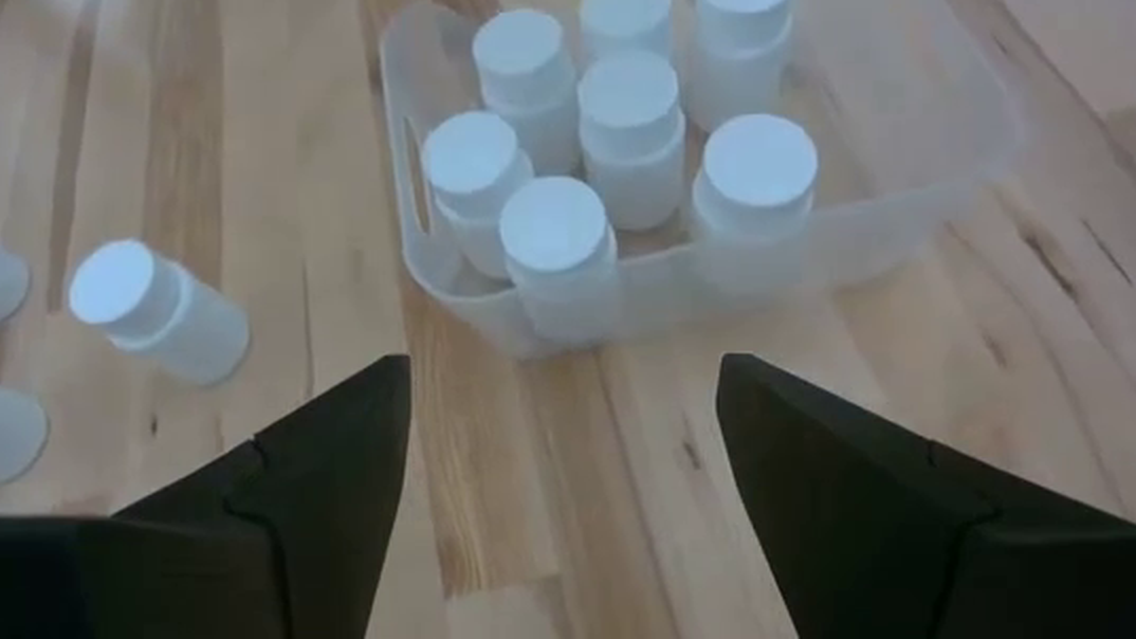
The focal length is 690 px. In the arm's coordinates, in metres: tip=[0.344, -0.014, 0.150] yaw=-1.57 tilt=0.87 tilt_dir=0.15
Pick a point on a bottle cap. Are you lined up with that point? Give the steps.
Bottle cap: at (553, 218)
Spot straight below the gripper: (611, 525)
Error right in the image ~ -0.009 m
Error up in the image ~ 0.086 m
Image right, in the arm's axes = (cos(yaw), sin(yaw)) = (cos(-1.57), sin(-1.57)) = (0.001, -1.000)
Image up, in the arm's axes = (-sin(yaw), cos(yaw)) = (1.000, 0.001)
Move = error right * image right + error up * image up = -0.009 * (0.001, -1.000) + 0.086 * (1.000, 0.001) = (0.086, 0.009) m
New position = tip + move = (0.344, -0.014) + (0.086, 0.009) = (0.430, -0.005) m
Distance to move = sqrt(0.086**2 + 0.009**2) = 0.086 m
Lined up (within 0.02 m)? 0.086 >= 0.02, so no
